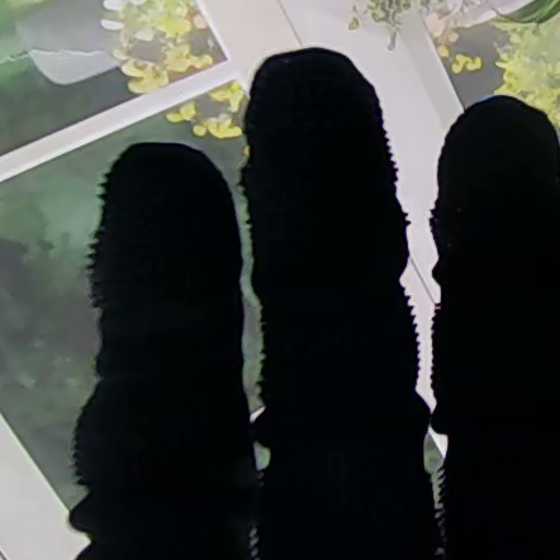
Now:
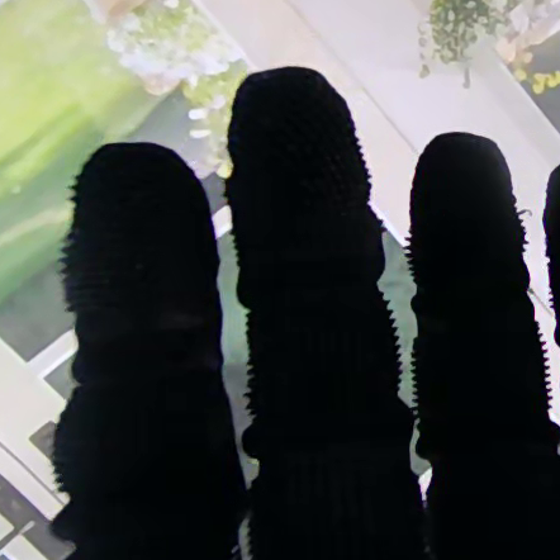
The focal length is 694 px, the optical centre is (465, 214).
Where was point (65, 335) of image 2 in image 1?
out of view
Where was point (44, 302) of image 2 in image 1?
out of view
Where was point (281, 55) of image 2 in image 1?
out of view
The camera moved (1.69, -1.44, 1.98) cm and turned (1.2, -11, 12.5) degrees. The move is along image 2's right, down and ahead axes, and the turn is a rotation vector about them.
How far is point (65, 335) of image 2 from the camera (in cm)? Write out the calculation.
Match in image 1: out of view, so can't triangulate
Depth by eye ~ 39.9 cm
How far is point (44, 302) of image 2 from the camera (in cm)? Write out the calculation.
Match in image 1: out of view, so can't triangulate
Depth by eye ~ 39.6 cm
